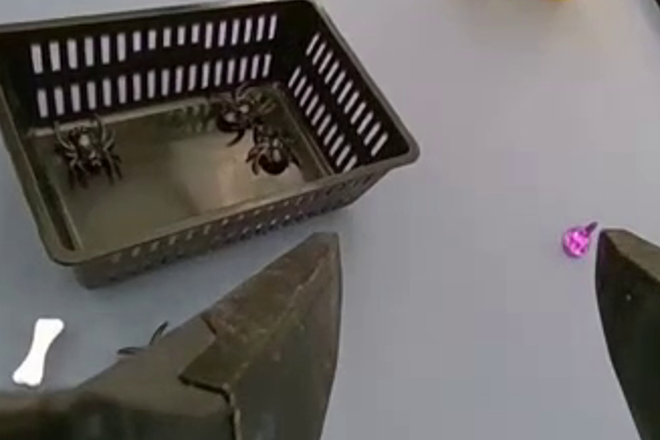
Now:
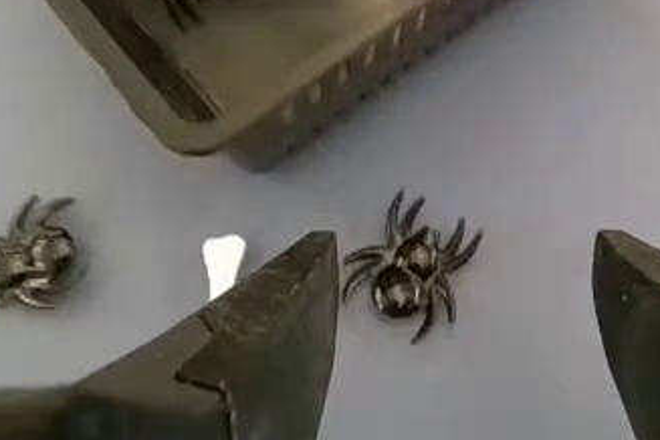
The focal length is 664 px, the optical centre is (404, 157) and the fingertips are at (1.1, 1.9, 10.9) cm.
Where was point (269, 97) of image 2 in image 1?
[119, 244]
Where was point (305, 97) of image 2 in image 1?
[131, 251]
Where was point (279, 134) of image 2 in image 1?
[108, 268]
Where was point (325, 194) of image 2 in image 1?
[124, 313]
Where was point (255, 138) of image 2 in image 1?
[93, 266]
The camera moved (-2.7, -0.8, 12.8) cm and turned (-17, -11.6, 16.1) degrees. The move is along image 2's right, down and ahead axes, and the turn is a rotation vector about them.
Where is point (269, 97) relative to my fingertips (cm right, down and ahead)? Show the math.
Match in image 1: (119, 244)
Lens distortion: small
Without the rotation = (119, 244) rotated by (17, 11.6, -16.1) degrees = (274, 101)
Disparity in x = 274 - 269 = 5 px, too small to triangulate
Depth by eye ≈ 11.1 cm
Right of the camera = (x - centre x) * depth / focal length = (269 - 404) * 11.1 / 664 = -2.3 cm
Down from the camera = (y - centre y) * depth / focal length = (97 - 157) * 11.1 / 664 = -1.0 cm
From the fingertips = (right, down, depth) - fingertips = (-2.3, -1.0, 11.1) - (1.1, 1.9, 10.9) = (-3.4, -2.9, 0.2) cm
Between the fingers? no
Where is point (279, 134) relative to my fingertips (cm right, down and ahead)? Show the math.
Match in image 1: (108, 268)
Lens distortion: small, but the shift is too small to rely on once the turn is undone
Depth by eye ≈ 13.7 cm
Right of the camera = (x - centre x) * depth / focal length = (279 - 404) * 13.7 / 664 = -2.6 cm
Down from the camera = (y - centre y) * depth / focal length = (134 - 157) * 13.7 / 664 = -0.5 cm
From the fingertips = (right, down, depth) - fingertips = (-2.6, -0.5, 13.7) - (1.1, 1.9, 10.9) = (-3.7, -2.4, 2.8) cm
Between the fingers? no
